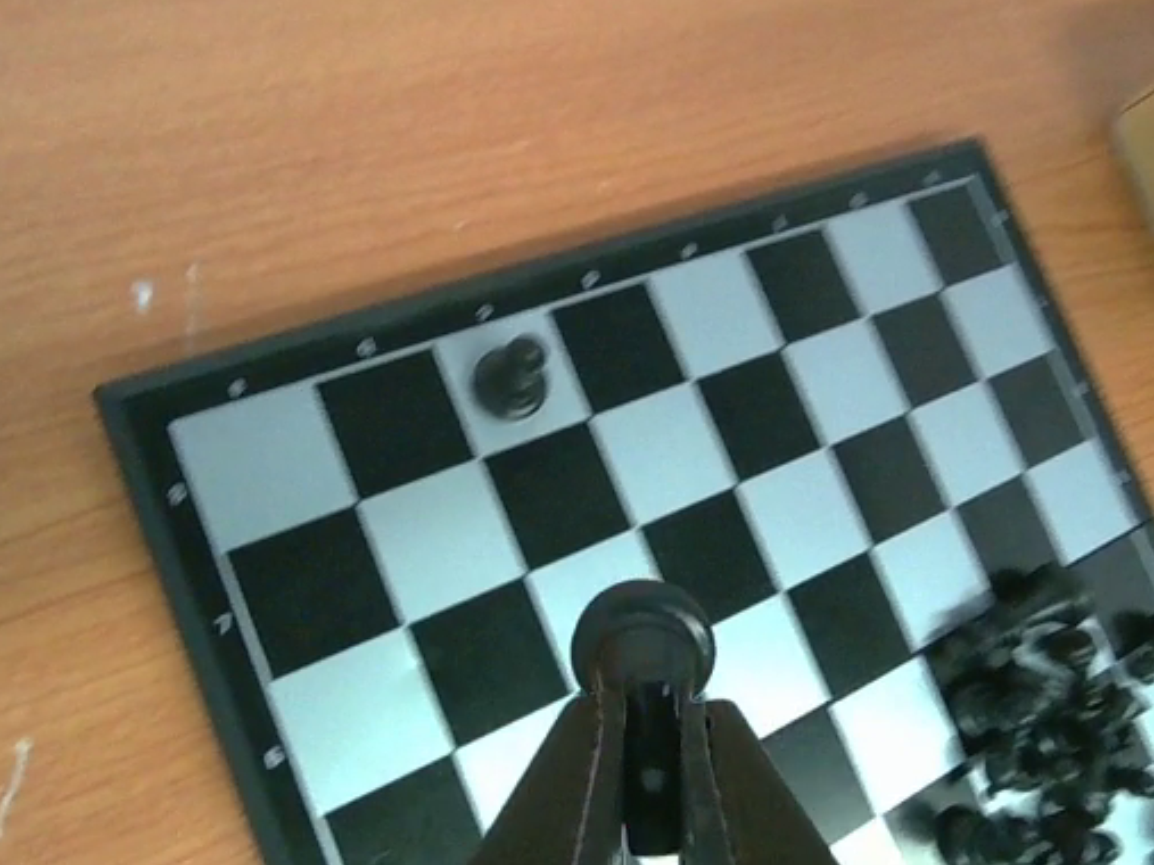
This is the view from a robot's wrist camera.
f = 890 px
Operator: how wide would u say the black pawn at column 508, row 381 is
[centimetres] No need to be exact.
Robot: 2 cm
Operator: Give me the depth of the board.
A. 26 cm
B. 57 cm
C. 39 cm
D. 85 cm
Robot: A
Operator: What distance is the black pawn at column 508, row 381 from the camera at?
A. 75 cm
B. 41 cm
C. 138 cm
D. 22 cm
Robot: D
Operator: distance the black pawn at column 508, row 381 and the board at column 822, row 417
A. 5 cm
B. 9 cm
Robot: B
